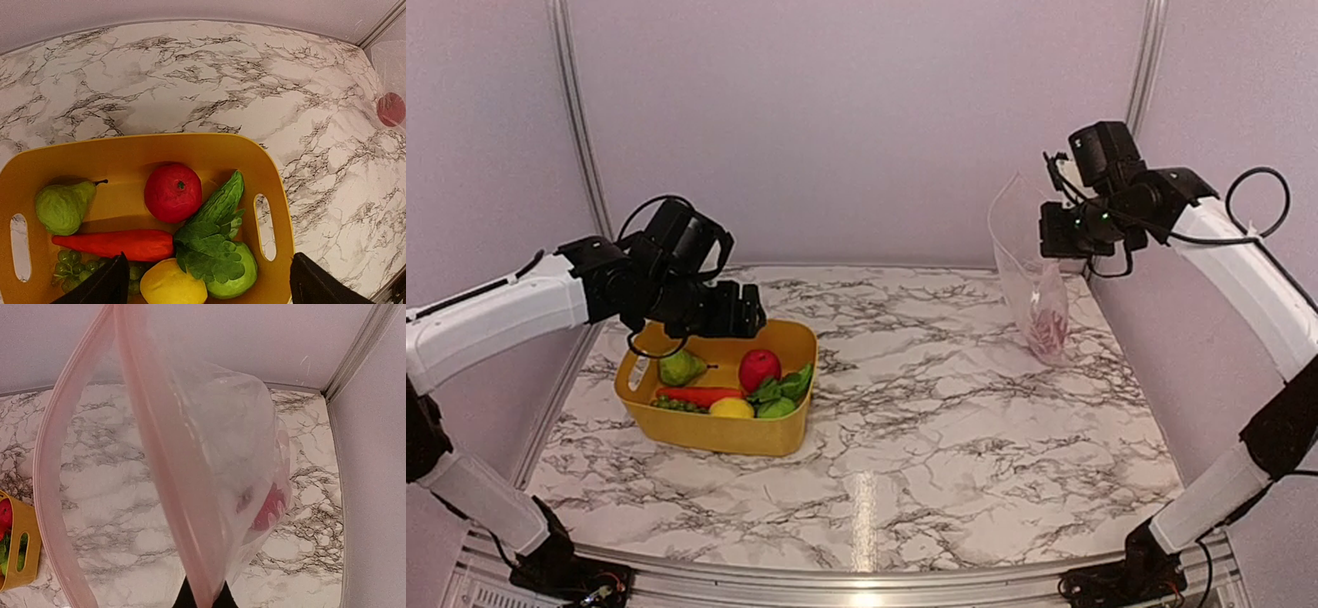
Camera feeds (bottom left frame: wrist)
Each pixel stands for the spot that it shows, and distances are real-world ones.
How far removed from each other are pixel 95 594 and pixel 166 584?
0.151 meters

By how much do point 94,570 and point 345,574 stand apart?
0.509 metres

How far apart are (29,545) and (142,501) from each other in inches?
10.22

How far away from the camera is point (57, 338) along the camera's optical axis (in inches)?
15.79

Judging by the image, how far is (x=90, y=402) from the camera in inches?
19.90

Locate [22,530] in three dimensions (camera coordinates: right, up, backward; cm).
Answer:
(-32.8, -14.3, -30.0)

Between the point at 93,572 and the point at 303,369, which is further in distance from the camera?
the point at 303,369

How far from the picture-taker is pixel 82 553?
14.49 inches

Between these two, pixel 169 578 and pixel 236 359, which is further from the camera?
pixel 236 359

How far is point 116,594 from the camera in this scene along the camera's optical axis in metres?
0.338

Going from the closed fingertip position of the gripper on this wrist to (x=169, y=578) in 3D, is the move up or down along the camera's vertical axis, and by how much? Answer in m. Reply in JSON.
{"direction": "down", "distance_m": 0.176}

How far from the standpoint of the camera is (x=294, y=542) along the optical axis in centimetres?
36.8

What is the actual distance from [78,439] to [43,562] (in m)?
0.299

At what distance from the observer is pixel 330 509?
1.274ft

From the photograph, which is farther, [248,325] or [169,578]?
[248,325]

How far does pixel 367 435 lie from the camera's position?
0.366 metres

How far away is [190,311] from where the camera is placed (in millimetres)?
359

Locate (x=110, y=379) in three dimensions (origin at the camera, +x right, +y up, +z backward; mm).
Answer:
(-237, 203, -540)

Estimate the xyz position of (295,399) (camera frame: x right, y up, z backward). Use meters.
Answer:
(0.239, 0.133, -0.490)

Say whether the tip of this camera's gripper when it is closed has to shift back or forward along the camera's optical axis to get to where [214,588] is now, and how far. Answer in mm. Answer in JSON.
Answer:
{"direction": "back", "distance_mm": 28}

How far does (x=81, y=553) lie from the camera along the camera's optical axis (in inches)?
14.49

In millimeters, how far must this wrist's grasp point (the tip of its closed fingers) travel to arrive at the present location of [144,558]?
323

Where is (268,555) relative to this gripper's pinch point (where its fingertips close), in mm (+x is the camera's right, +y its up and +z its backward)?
(130, -136, -269)

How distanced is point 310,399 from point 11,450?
825 mm

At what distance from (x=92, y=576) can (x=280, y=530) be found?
0.379m
